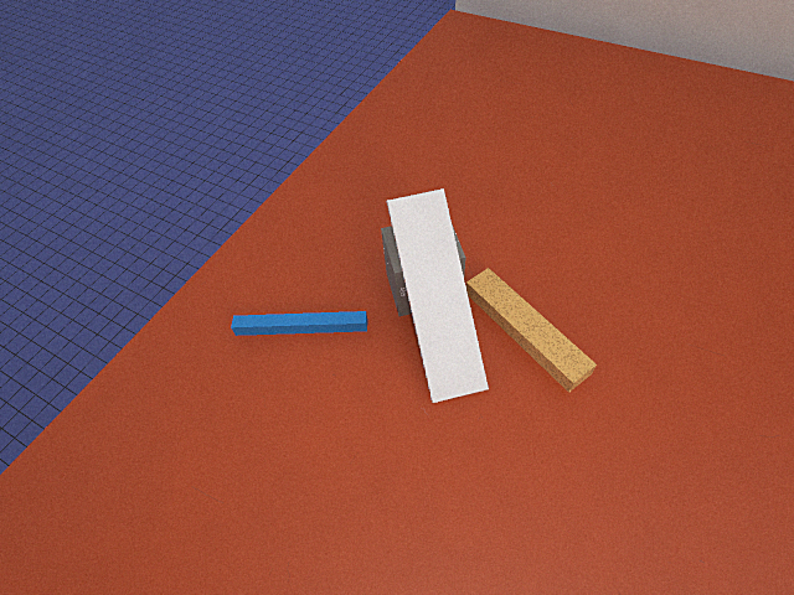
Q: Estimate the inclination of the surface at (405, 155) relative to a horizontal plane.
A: Approx. 0 degrees.
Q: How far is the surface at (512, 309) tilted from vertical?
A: Approx. 90 degrees.
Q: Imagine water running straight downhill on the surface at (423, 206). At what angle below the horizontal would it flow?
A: Approx. 36 degrees.
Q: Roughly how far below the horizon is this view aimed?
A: Approx. 54 degrees.
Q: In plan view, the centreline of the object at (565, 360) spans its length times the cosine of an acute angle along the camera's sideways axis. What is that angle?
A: Approx. 54 degrees.
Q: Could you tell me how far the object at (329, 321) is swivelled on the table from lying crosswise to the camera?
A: Approx. 0 degrees.
